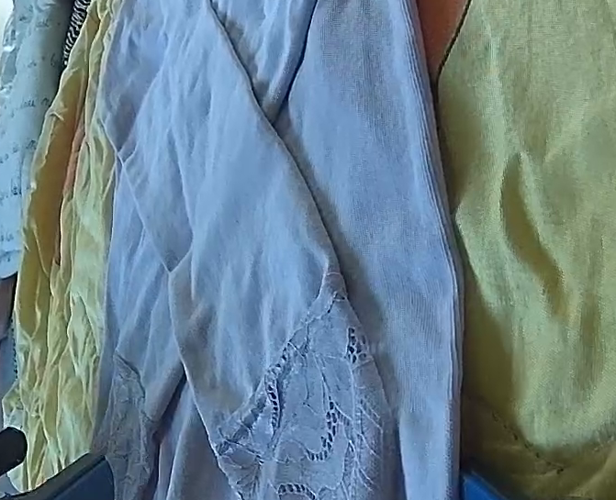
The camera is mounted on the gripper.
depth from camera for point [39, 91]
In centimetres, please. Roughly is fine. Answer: 96 centimetres
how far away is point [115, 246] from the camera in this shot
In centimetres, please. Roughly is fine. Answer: 41 centimetres
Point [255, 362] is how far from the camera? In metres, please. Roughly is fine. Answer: 0.23 metres
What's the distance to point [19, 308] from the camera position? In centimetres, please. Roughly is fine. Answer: 69 centimetres
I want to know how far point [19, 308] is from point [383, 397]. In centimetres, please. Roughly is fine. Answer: 62 centimetres
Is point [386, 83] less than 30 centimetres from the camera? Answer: yes
